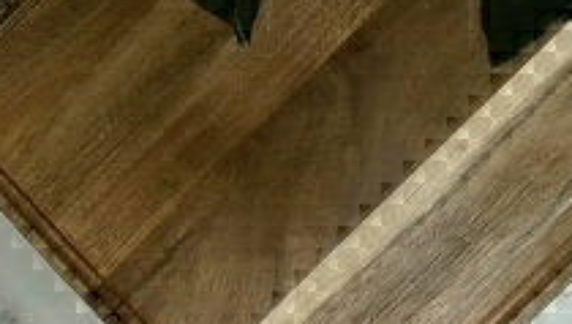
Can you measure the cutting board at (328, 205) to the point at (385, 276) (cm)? Looks like 4.6 cm.
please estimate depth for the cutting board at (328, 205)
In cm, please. About 43.4 cm from the camera.
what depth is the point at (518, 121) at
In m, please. Looks like 0.437 m.
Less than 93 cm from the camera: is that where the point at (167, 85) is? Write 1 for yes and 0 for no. 1
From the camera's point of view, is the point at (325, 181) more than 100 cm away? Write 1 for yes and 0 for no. 0
